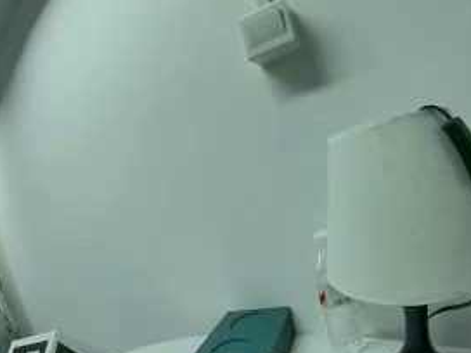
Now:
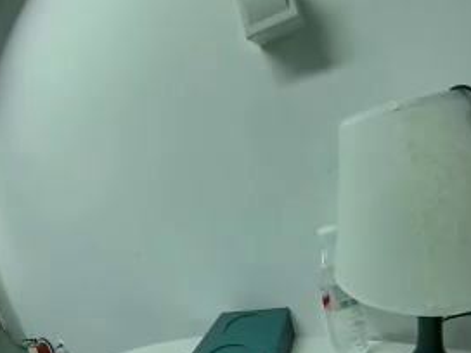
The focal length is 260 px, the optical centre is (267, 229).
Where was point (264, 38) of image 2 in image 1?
[264, 60]
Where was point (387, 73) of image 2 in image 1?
[375, 90]
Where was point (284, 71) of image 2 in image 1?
[283, 90]
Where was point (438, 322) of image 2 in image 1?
[424, 318]
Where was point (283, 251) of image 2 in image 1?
[283, 254]
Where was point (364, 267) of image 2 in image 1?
[348, 264]
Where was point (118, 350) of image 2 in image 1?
[127, 348]
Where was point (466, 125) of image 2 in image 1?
[432, 140]
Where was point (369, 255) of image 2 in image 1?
[352, 254]
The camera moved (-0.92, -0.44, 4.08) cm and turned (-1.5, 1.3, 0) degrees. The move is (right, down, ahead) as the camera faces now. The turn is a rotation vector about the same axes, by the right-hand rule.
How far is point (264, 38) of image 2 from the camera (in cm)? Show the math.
Match in image 1: (264, 60)
Lens distortion: too large to triangulate
Depth: about 36.2 cm
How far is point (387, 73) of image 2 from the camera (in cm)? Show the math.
Match in image 1: (375, 90)
Lens distortion: too large to triangulate
Depth: about 32.5 cm
